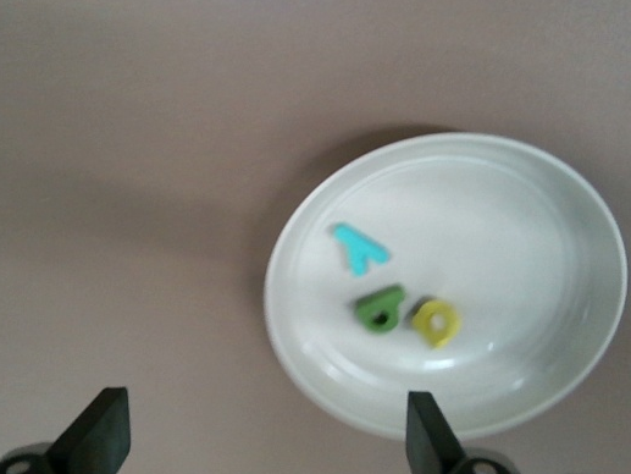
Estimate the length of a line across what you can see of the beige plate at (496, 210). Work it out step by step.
True span ~ 19.7 cm
Edges: (265, 286), (626, 286)
Apparent span = 626 - 265 = 361 px
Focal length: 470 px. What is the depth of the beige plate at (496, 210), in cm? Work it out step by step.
Depth = focal length * true span / apparent span = 470 * 19.7 / 361 = 25.6 cm
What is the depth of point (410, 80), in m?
0.245
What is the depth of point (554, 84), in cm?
24.1
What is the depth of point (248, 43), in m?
0.245
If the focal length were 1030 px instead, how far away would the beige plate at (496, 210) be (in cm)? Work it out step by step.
Depth = focal length * true span / apparent span = 1030 * 19.7 / 361 = 56.2 cm
